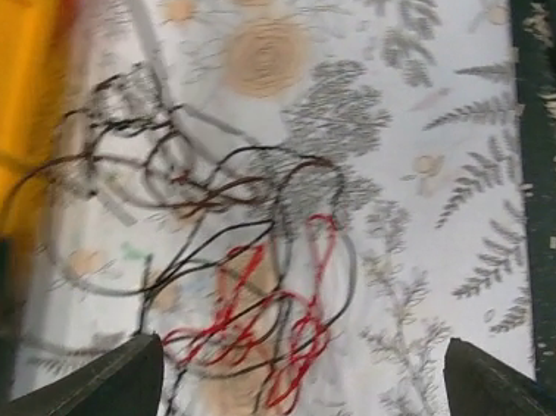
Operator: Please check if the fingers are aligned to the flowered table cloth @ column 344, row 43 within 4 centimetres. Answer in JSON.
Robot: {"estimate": true}
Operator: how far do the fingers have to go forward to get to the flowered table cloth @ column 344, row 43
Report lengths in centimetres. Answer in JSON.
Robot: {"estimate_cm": 16.5}
